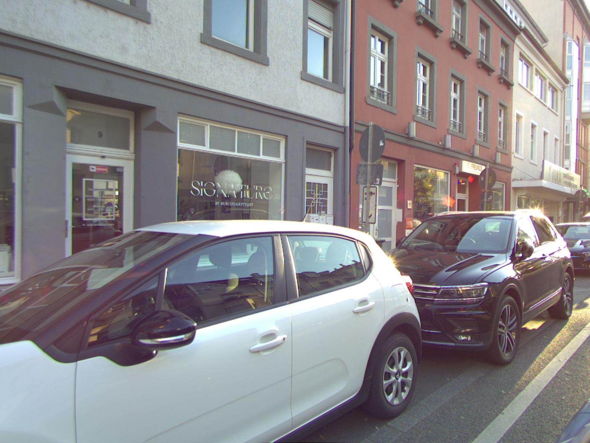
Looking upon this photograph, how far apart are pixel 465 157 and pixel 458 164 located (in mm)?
809

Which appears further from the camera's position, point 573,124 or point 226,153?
point 573,124

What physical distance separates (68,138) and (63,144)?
502 mm

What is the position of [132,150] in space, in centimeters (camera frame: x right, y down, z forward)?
(-271, -115, 620)

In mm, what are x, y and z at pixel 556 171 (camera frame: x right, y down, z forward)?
(12711, -2346, 17364)

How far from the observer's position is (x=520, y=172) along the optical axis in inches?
686

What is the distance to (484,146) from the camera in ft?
47.8

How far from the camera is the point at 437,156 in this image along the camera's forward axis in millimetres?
12106

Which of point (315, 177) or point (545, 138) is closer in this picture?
point (315, 177)

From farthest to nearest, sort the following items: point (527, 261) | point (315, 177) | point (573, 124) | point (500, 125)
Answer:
point (573, 124), point (500, 125), point (315, 177), point (527, 261)

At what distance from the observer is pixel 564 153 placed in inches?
904

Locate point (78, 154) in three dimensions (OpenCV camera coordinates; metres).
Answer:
(-3.30, -0.98, 5.68)

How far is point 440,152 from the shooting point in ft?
39.8

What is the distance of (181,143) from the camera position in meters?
6.27

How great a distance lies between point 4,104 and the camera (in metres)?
4.73

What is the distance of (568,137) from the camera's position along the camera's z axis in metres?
24.9

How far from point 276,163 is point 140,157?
2.94 meters

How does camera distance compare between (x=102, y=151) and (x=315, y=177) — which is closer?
(x=102, y=151)

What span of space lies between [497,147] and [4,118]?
54.1ft

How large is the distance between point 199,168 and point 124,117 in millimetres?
5266

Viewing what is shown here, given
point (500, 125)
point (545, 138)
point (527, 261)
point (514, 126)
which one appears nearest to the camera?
point (527, 261)

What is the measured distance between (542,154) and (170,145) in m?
21.2

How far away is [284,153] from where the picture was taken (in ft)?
25.6
